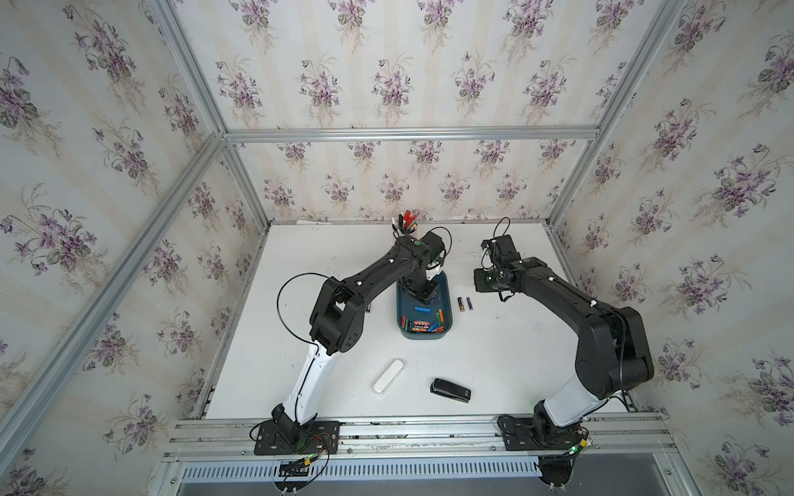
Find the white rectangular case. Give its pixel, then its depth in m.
(394, 369), 0.827 m
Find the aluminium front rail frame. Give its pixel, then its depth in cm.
(629, 454), 75.9 cm
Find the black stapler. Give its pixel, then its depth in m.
(439, 386), 0.797 m
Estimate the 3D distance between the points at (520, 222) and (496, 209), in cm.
12.3
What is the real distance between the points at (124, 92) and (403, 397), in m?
0.953
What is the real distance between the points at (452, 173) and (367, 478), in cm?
95.1
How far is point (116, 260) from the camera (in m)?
0.613
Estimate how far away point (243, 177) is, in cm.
106.4
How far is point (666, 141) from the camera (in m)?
0.780
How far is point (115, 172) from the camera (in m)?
0.625
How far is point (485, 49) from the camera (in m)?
0.818
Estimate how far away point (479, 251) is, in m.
1.138
